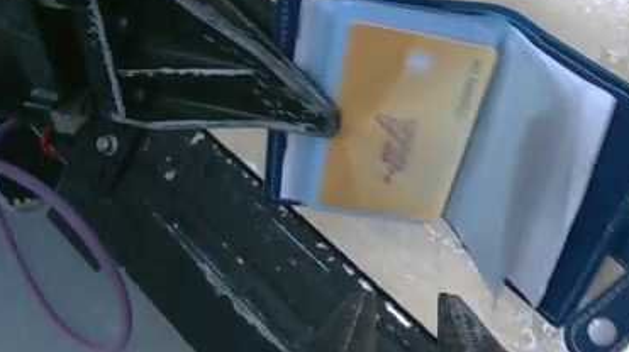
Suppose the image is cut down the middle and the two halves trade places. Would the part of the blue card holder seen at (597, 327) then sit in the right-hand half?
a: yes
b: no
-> b: no
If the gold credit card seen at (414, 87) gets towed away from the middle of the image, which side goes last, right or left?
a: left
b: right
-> a: left
